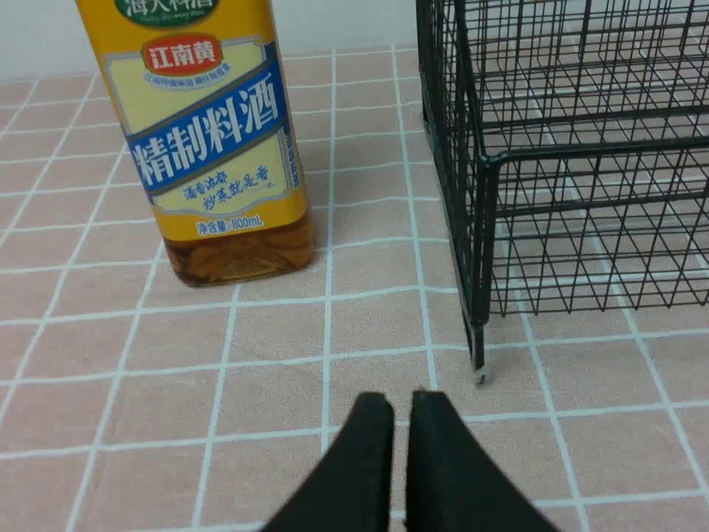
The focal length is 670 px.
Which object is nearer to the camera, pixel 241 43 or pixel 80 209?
pixel 241 43

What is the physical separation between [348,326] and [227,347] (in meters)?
0.059

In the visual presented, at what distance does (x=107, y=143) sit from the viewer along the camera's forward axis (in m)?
0.481

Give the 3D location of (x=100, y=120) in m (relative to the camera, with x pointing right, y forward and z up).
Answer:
(-0.188, 0.508, 0.108)

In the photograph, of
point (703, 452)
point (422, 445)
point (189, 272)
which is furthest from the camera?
point (189, 272)

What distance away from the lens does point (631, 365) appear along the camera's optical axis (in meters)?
0.295

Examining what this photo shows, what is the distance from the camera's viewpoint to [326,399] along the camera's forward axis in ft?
0.974

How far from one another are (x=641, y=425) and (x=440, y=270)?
12.8 cm

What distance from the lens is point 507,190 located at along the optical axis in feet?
1.310

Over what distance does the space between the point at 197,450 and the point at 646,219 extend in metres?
0.266

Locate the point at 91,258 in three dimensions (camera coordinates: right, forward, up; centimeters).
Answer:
(-14.8, 38.6, 0.4)

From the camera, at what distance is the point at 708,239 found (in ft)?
1.155

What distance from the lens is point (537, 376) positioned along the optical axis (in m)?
0.295

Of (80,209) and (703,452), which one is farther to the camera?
(80,209)

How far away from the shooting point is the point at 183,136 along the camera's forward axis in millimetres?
304

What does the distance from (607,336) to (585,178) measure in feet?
0.427

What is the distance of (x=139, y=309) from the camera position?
35.0cm

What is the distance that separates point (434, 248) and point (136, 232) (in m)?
0.176

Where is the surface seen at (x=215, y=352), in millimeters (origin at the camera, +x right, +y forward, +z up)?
(-67, 323, -42)

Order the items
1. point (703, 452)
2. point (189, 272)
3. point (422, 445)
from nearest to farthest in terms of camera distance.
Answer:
point (422, 445) → point (703, 452) → point (189, 272)

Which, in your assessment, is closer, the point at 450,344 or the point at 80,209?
the point at 450,344

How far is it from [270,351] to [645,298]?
0.186m

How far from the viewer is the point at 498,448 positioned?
27.0cm
